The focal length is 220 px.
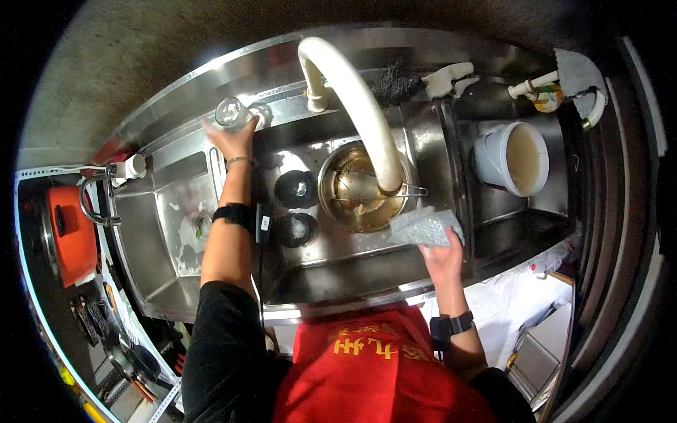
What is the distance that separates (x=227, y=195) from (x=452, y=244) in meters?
0.42

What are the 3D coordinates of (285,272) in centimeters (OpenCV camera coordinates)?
(-19.5, 22.3, 67.8)

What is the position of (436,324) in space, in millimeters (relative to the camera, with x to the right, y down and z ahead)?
(174, 226, 336)

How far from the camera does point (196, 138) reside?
0.43 meters

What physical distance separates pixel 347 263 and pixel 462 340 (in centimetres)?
47.6

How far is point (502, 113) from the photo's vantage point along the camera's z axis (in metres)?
0.55

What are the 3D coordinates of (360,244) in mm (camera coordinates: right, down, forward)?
(56, 132, 719)

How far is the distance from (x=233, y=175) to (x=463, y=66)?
0.54 m

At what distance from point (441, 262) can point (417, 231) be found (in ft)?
0.28

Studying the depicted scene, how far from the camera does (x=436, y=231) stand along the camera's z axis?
1.365 ft

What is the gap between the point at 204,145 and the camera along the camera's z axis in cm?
42.5

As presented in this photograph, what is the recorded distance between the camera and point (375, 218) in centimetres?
65.1

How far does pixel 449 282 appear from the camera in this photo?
1.197 feet

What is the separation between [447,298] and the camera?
0.36 m

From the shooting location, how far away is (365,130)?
0.14m

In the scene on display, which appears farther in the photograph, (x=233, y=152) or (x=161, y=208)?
(x=161, y=208)

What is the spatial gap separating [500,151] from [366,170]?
43.9cm

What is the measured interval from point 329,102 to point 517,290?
2.23 meters

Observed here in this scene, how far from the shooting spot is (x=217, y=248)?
0.28 m

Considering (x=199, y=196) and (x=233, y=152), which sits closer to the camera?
(x=233, y=152)
